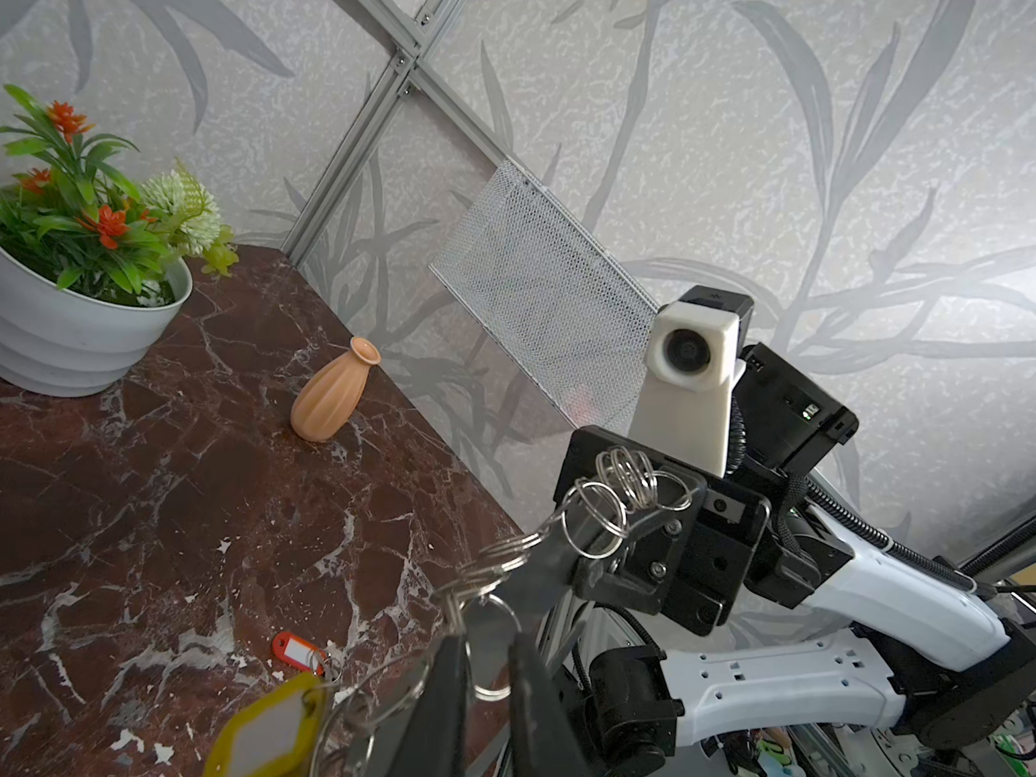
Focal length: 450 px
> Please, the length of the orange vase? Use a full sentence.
The estimate for the length of the orange vase is 13.0 cm.
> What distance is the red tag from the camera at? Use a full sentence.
The red tag appears at a camera distance of 37.2 cm.
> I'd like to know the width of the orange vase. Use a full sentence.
The span of the orange vase from edge to edge is 5.5 cm.
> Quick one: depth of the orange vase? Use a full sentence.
Looking through the camera, the orange vase is about 50.8 cm away.
